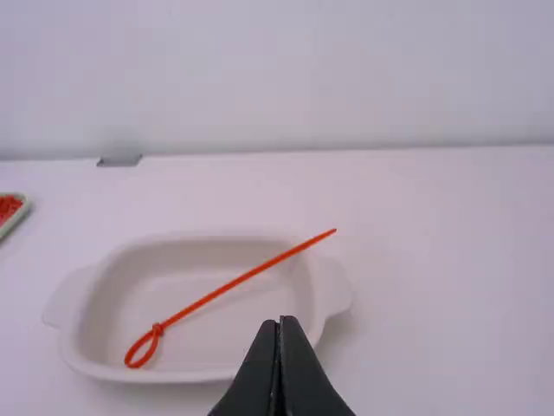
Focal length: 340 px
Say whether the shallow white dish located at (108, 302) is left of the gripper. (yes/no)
yes
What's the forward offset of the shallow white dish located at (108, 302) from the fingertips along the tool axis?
It's 15.7 centimetres.
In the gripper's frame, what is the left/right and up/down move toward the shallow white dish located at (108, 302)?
Move the gripper 14.8 centimetres left and 12.5 centimetres down.
